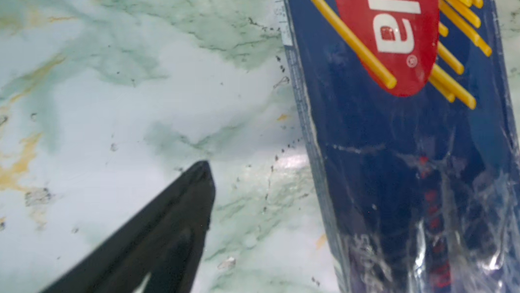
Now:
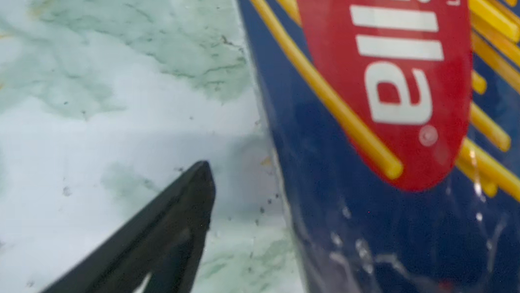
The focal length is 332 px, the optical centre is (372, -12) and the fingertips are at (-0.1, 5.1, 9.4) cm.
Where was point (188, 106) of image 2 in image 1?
[219, 74]
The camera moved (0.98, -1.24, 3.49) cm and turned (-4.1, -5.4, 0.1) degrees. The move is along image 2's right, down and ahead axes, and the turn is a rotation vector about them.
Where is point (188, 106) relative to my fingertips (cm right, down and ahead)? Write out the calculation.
In image 1: (219, 74)
Lens distortion: small
Corrected for the turn = (219, 74) rotated by (4.1, 5.4, -0.1) degrees = (258, 47)
Parallax in x = 258 - 188 = 70 px
Pixels from centre = 258 - 372 = -114 px
Depth = (focal length · move right - pixels from centre · move ahead) / parallax = (332 · 0.98 - (-114) · 3.49) / 70 = (325.36 - (-397.86)) / 70 = 723.22 / 70 = 10.3 cm
Right of the camera ≈ -5.8 cm
Down from the camera ≈ 3.4 cm
From the fingertips = (right, down, depth) - fingertips = (-5.8, 3.4, 10.3) - (-0.1, 5.1, 9.4) = (-5.7, -1.7, 0.9) cm
Between the fingers? no
